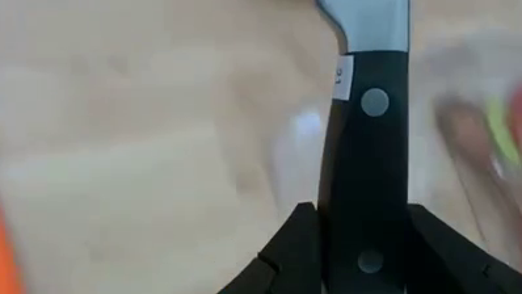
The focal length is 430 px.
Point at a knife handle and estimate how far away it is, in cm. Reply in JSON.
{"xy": [362, 200], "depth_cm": 8.9}
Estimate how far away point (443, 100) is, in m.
0.380
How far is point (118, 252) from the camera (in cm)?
22.5
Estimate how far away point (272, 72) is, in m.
0.287
